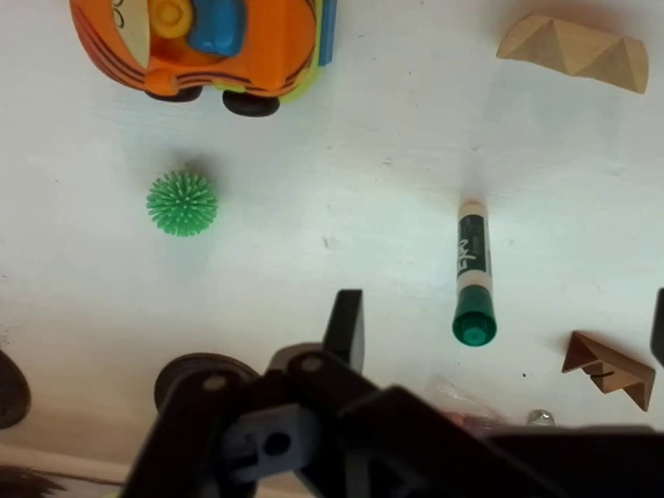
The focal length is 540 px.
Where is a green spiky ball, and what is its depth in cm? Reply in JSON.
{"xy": [182, 203], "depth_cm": 30.1}
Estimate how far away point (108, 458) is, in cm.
44.1
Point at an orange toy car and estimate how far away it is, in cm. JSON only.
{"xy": [229, 32], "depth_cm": 23.7}
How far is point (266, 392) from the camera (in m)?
0.11
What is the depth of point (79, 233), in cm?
35.1
